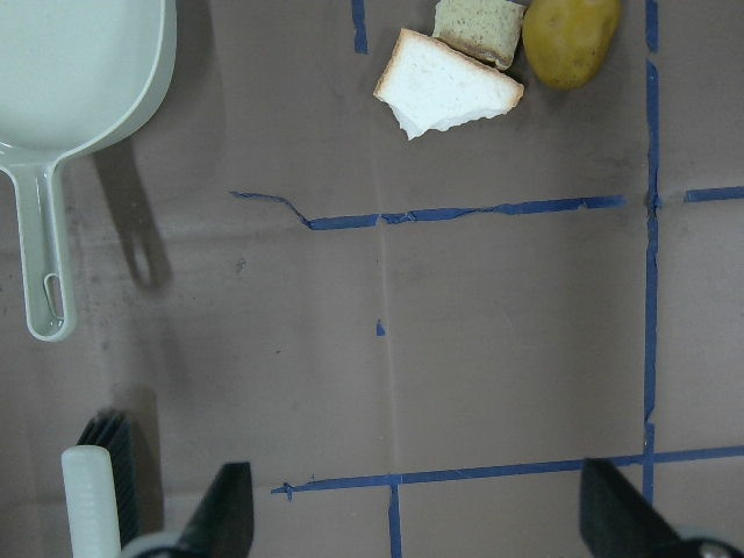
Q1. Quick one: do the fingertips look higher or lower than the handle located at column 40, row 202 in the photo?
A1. lower

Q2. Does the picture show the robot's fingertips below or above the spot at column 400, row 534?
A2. above

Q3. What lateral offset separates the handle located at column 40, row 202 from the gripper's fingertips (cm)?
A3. left 25 cm

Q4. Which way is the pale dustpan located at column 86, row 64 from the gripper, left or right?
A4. left

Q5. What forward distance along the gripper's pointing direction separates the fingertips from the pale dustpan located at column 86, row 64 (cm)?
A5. 30 cm

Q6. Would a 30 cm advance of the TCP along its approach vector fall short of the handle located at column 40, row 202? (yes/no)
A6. no

